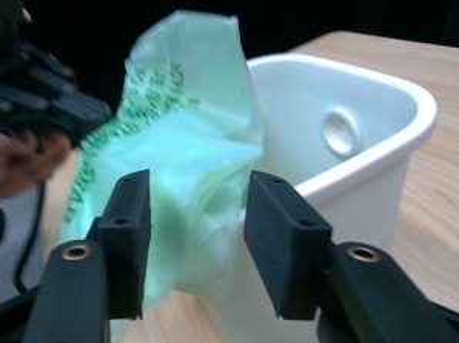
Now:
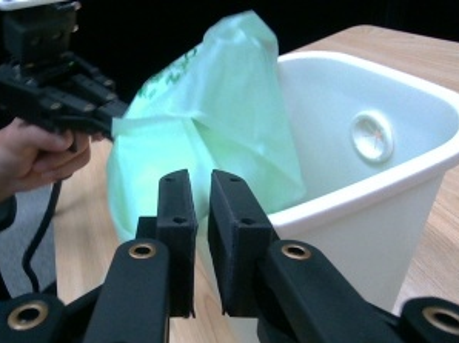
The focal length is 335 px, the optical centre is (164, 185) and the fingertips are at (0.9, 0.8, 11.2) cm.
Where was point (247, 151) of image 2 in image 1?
[218, 150]
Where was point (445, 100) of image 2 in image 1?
[403, 89]
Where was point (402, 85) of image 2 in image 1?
[363, 78]
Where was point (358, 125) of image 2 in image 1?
[327, 122]
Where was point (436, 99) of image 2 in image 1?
[394, 89]
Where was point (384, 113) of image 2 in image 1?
[349, 107]
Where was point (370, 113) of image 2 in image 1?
[337, 108]
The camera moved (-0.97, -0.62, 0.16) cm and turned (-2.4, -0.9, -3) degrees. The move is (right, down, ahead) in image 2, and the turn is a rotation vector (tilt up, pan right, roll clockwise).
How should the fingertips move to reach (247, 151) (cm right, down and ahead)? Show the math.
In image 1: (218, 150)
Lens distortion: small
With the camera's turn undone = (218, 150) rotated by (2.4, 0.9, 3) degrees = (226, 139)
Parallax in x = 226 − 247 = -21 px
Pixels from centre = 226 − 164 = 62 px
Depth = (focal length × move right − pixels from centre × move ahead) / parallax = (335 × (-0.97) − 62 × 0.16) / (-21) = (-324.95 − 9.92) / (-21) = -334.87 / (-21) = 15.9 cm
Right of the camera = (x − centre x) × depth / focal length = (247 − 164) × 15.9 / 335 = 3.9 cm
Down from the camera = (y − centre y) × depth / focal length = (151 − 185) × 15.9 / 335 = -1.6 cm
Offset = (right, down, depth) − fingertips = (3.9, -1.6, 15.9) − (0.9, 0.8, 11.2) = (3.0, -2.4, 4.7) cm
Would the fingertips close on that exact spot? no
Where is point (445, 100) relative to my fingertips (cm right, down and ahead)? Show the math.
In image 1: (403, 89)
Lens distortion: small
With the camera's turn undone = (403, 89) rotated by (2.4, 0.9, 3) degrees = (419, 86)
Parallax in x = 419 − 445 = -26 px
Pixels from centre = 419 − 164 = 255 px
Depth = (focal length × move right − pixels from centre × move ahead) / parallax = (335 × (-0.97) − 255 × 0.16) / (-26) = (-324.95 − 40.8) / (-26) = -365.75 / (-26) = 14.1 cm
Right of the camera = (x − centre x) × depth / focal length = (445 − 164) × 14.1 / 335 = 11.8 cm
Down from the camera = (y − centre y) × depth / focal length = (100 − 185) × 14.1 / 335 = -3.6 cm
Offset = (right, down, depth) − fingertips = (11.8, -3.6, 14.1) − (0.9, 0.8, 11.2) = (10.9, -4.4, 2.9) cm
Would the fingertips close on that exact spot? no
